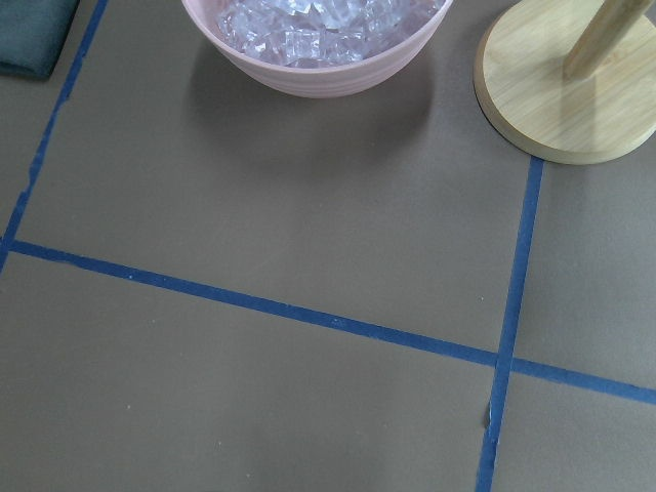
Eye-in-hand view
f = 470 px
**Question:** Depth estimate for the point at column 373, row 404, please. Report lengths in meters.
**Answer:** ~0.336 meters

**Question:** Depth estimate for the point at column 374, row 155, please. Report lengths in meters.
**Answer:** ~0.377 meters

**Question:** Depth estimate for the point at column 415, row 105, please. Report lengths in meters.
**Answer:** ~0.384 meters

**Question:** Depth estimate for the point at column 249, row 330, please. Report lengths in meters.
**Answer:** ~0.354 meters

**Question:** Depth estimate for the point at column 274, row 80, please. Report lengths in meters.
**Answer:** ~0.319 meters

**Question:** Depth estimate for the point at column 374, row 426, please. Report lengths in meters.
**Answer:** ~0.333 meters

